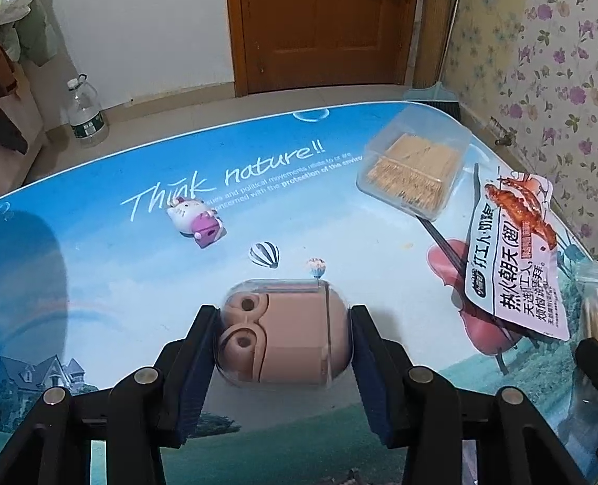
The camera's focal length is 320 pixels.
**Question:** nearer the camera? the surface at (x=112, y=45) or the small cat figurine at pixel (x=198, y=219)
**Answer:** the small cat figurine at pixel (x=198, y=219)

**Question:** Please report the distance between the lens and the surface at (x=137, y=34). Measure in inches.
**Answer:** approx. 41.4 inches

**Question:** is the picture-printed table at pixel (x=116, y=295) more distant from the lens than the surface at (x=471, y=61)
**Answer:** no

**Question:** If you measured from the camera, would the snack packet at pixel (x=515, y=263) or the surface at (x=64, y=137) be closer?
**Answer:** the snack packet at pixel (x=515, y=263)

